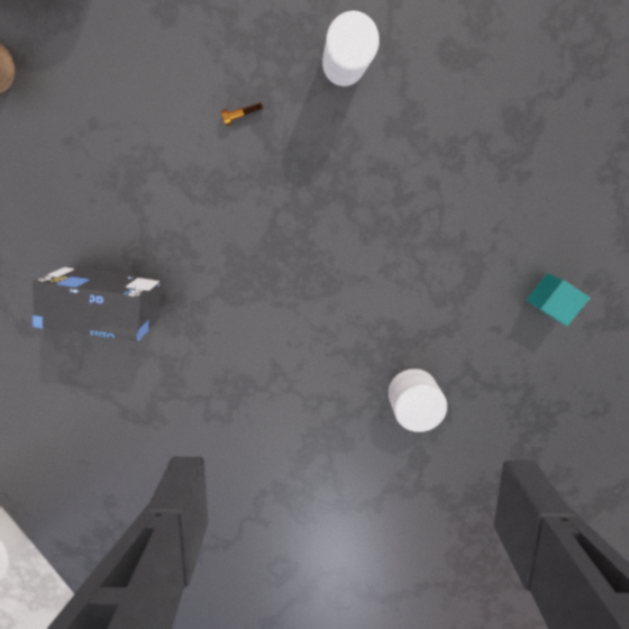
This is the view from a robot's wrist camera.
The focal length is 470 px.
viewer distance to the cylinder at (349, 47) (metres) ... 0.287
the spot at pixel (582, 237) z-depth (metres) ... 0.389
direct distance the cylinder at (349, 47)–the bolt at (239, 112) (metres) ... 0.098
3D dist the block at (557, 299) to the box at (97, 302) (metres) ... 0.349
3D distance between the spot at pixel (416, 585) and the spot at pixel (306, 280) (metres) ... 0.345
the block at (557, 299) camera distance (metres) ... 0.374
estimated 3D distance, the spot at pixel (582, 237) to the spot at pixel (431, 11) (metres) ... 0.210
